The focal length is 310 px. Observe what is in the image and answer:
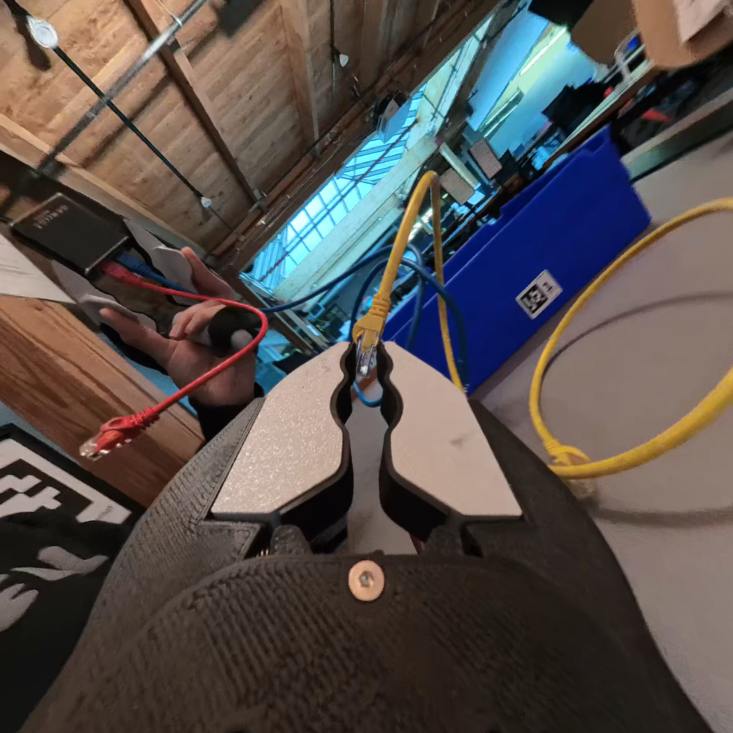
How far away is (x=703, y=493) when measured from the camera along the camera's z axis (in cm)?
11.8

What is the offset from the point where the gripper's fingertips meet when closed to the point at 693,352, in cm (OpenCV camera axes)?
(17.6, 0.0, 2.2)

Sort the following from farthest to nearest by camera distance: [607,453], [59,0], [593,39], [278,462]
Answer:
[59,0] > [593,39] > [607,453] > [278,462]

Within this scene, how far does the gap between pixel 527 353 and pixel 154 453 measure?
814mm

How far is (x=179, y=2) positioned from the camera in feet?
7.587

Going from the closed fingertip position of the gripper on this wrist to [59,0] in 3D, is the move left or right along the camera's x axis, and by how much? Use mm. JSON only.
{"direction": "left", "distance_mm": 1851}

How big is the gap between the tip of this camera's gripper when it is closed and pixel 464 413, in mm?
65

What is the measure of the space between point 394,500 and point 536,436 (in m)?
0.174

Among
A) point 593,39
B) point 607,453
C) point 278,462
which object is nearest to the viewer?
point 278,462

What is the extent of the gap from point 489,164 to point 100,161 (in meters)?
3.511

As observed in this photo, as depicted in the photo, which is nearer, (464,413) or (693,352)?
(464,413)

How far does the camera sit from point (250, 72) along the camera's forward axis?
3262 mm

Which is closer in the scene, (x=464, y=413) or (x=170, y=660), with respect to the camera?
(x=170, y=660)

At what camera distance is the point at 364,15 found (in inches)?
150.92

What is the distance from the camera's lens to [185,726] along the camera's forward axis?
37mm

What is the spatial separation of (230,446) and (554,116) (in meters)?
5.111

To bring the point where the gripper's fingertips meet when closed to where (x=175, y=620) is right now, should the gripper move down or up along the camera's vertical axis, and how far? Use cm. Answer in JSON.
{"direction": "down", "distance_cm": 4.6}

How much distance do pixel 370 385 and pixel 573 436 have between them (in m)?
0.592

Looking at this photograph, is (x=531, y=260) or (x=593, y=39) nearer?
(x=531, y=260)

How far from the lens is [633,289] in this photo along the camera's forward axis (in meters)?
0.249

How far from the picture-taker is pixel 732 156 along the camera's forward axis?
0.943ft

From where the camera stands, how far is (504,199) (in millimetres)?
3236

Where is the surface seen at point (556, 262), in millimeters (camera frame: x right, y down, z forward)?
(187, -103, 304)

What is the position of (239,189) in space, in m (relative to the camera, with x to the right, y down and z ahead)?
(-1.908, -2.660, 4.623)

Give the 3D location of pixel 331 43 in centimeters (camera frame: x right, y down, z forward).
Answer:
(-42.8, -400.1, 380.7)

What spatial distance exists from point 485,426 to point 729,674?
0.095 metres

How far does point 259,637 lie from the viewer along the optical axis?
4.4cm
